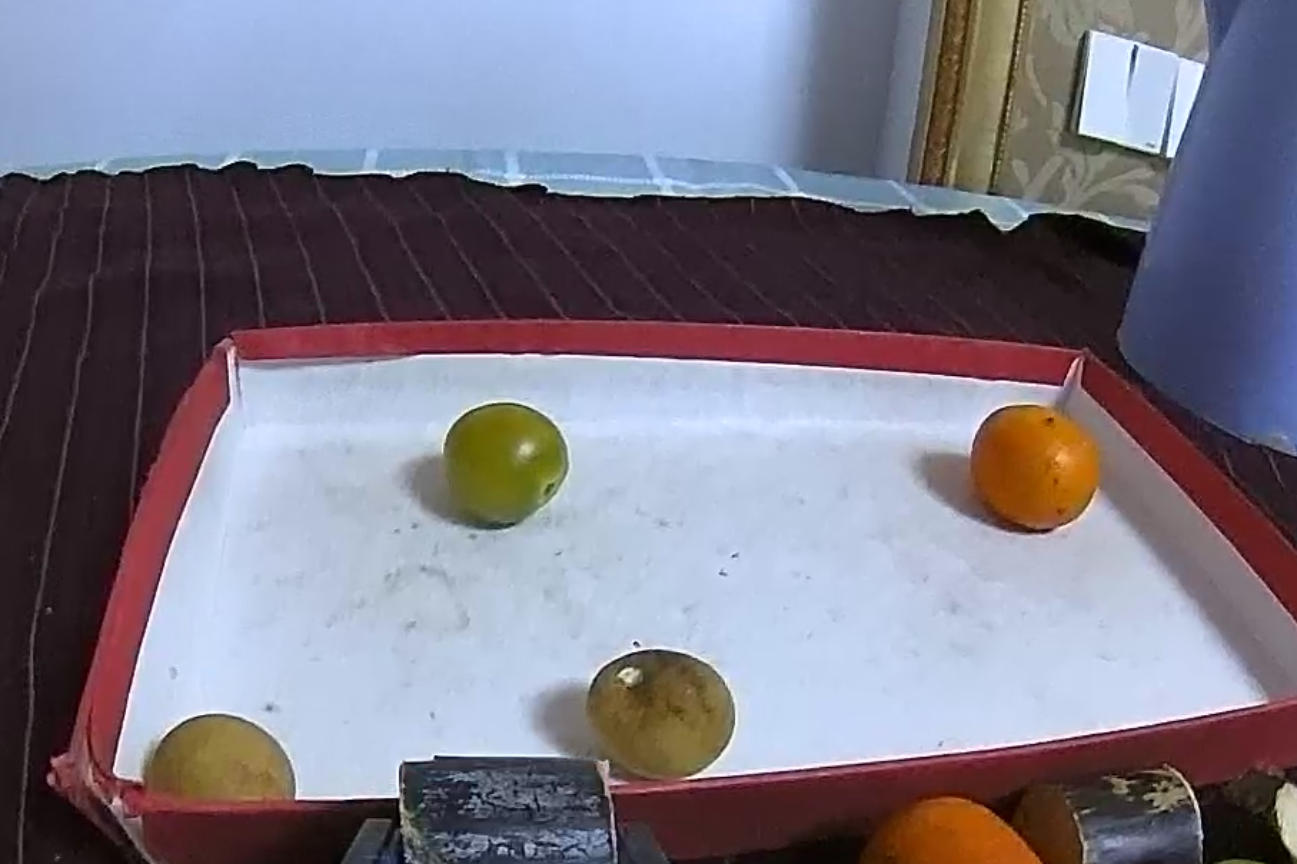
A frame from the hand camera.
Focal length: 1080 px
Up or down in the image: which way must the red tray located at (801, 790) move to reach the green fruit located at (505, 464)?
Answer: up
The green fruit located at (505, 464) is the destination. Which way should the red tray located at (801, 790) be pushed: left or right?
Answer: left
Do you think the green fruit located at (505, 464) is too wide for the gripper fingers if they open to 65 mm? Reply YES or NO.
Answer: NO.
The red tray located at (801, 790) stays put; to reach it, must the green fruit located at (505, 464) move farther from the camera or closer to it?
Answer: closer
